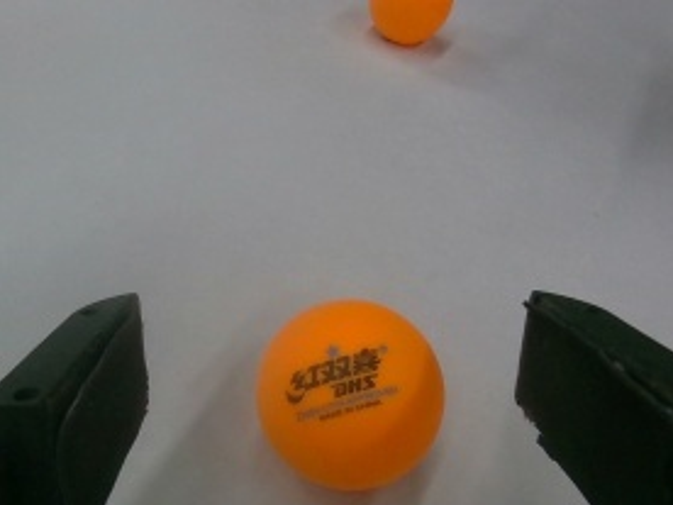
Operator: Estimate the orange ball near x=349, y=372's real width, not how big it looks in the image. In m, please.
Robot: 0.036 metres
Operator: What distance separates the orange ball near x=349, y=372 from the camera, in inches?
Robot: 3.9 inches
